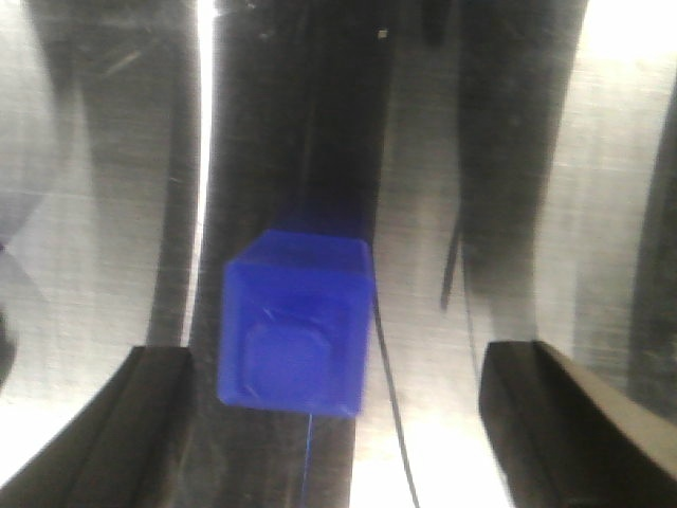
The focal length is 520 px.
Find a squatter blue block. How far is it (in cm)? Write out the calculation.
Location: (299, 288)
Edges: (222, 314), (367, 329)
Apparent size = √((367 − 222)² + (329 − 314)²) = 146 px
Real size ≈ 4.1 cm
Depth = focal length × real size ÷ apparent size = 520 × 4.1 ÷ 146 = 14.6 cm
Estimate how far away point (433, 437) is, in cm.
23.1
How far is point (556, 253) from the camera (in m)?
0.22
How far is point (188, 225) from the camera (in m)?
0.23
